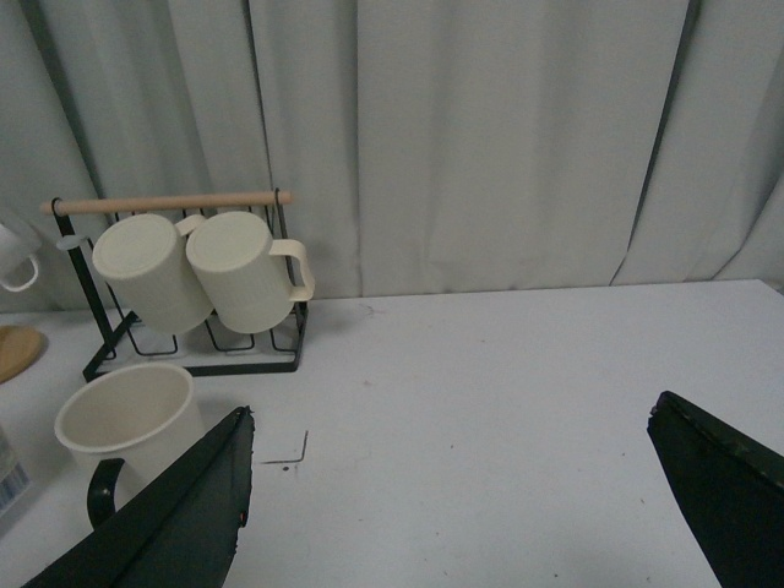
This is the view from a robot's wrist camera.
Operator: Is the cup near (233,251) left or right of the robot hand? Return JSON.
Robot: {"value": "left"}
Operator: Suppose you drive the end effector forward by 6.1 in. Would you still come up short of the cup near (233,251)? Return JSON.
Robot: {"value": true}
